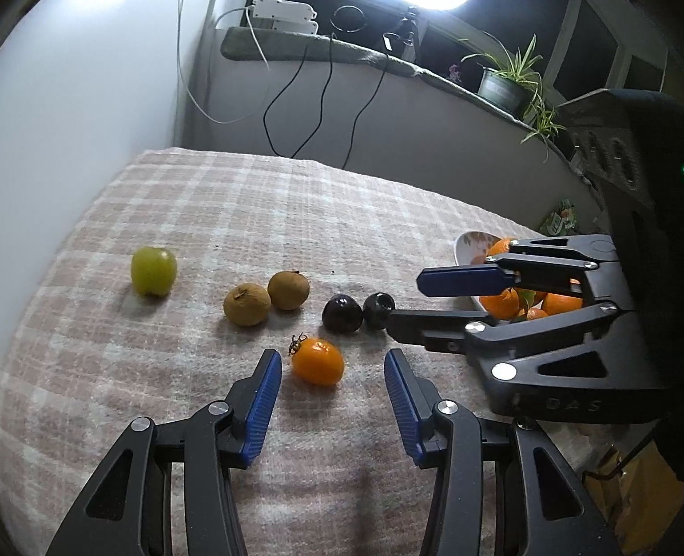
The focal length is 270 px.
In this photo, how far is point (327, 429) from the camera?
0.127m

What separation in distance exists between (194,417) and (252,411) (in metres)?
0.019

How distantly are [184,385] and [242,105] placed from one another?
0.574m

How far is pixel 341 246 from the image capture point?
237 mm

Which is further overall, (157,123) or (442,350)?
(157,123)

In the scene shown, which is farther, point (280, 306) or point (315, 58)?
point (315, 58)

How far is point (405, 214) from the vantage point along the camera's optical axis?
1.037 ft

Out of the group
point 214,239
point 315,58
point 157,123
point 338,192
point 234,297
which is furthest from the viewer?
point 315,58

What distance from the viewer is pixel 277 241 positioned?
0.722 feet

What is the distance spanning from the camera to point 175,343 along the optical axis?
132 mm

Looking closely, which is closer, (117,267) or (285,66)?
(117,267)

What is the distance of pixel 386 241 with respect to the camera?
0.264 metres

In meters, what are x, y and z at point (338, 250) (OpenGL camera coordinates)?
(-0.003, 0.024, -0.233)

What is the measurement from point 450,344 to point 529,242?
96 mm

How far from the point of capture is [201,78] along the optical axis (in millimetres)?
414

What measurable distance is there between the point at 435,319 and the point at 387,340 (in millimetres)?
66

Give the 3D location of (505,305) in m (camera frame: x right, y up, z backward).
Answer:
(0.135, -0.021, -0.195)

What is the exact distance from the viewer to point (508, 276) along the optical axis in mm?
132

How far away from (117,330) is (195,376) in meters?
0.062

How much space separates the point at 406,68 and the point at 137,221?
591 mm

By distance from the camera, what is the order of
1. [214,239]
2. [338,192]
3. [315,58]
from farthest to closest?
1. [315,58]
2. [338,192]
3. [214,239]

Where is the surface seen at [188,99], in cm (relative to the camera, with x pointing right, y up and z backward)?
(-31.9, 38.0, -41.7)

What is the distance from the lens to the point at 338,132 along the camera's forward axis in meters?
0.559
